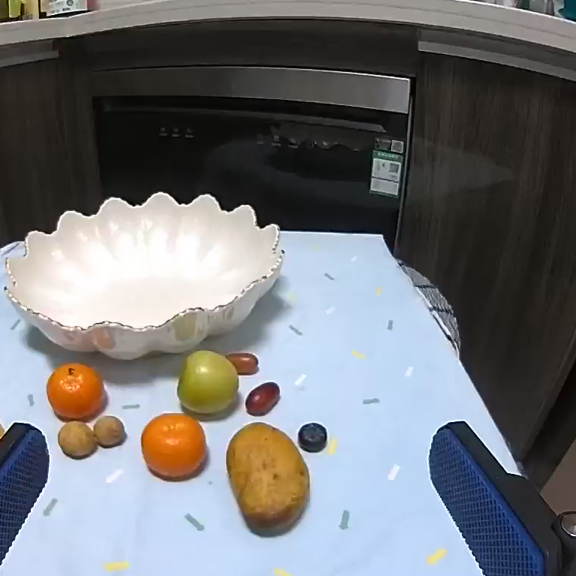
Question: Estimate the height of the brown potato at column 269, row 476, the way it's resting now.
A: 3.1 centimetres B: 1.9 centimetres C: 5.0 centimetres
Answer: A

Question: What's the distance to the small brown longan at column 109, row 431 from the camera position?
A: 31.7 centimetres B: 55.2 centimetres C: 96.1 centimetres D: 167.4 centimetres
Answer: A

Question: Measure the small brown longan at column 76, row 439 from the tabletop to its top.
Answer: 1.8 centimetres

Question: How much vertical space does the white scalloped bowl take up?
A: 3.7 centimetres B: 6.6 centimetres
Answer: B

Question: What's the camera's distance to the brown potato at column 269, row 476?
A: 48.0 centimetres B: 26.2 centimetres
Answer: B

